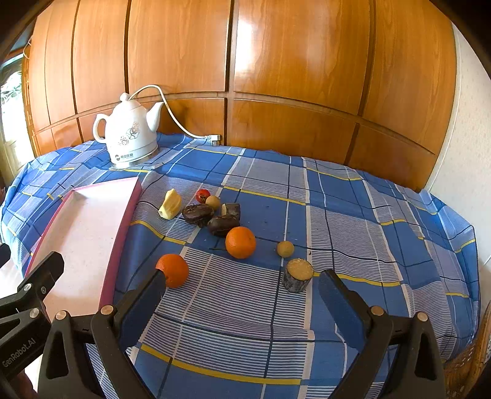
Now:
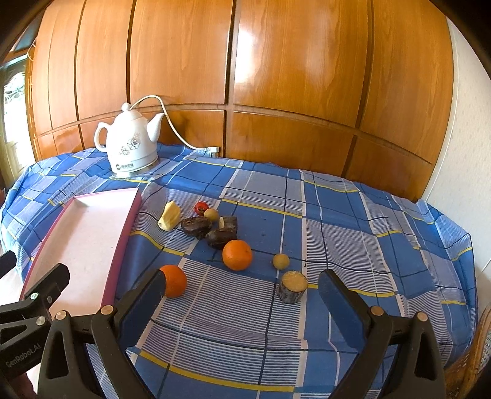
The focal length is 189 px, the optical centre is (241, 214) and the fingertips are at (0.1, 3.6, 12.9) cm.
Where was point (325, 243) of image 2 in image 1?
[330, 231]
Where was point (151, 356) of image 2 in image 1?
[152, 349]
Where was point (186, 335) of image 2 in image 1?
[189, 326]
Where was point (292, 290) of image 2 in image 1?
[297, 278]
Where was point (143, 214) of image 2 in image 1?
[143, 203]
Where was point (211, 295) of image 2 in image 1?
[214, 284]
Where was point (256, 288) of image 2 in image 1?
[260, 276]
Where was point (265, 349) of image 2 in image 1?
[271, 341]
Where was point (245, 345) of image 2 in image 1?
[249, 337]
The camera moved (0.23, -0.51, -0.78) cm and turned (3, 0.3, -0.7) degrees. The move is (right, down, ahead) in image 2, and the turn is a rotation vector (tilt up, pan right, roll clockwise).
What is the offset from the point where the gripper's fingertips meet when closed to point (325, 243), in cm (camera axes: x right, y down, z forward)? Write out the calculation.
Same point in image 1: (330, 231)
Lens distortion: small
Corrected for the turn = (330, 231) rotated by (-3, -0.3, 0.7) degrees = (329, 242)
Parallax in x = 329 - 325 = 4 px, too small to triangulate
Depth ≈ 30.6 cm
Right of the camera ≈ 14.7 cm
Down from the camera ≈ 5.0 cm
Offset = (right, down, depth) - fingertips = (14.7, 5.0, 30.6) - (0.1, 3.6, 12.9) = (14.6, 1.4, 17.7) cm
Would closing now pinch that exact spot? no
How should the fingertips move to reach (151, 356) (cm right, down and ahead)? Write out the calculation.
Same point in image 1: (152, 349)
Lens distortion: too large to triangulate
Depth ≈ 13.9 cm
Right of the camera ≈ -9.4 cm
Down from the camera ≈ 14.8 cm
Offset = (right, down, depth) - fingertips = (-9.4, 14.8, 13.9) - (0.1, 3.6, 12.9) = (-9.5, 11.2, 1.0) cm
Would closing now pinch that exact spot? no
